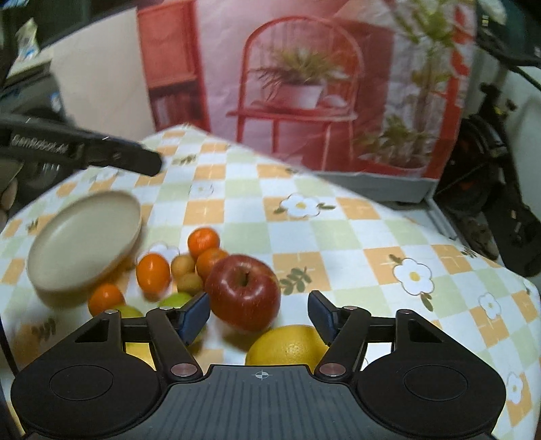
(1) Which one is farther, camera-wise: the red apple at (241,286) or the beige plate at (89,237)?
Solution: beige plate
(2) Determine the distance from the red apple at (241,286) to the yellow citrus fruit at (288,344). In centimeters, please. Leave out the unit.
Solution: 6.0
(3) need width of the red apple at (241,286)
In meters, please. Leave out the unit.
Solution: 0.064
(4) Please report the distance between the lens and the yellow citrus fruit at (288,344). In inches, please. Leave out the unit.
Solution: 6.3
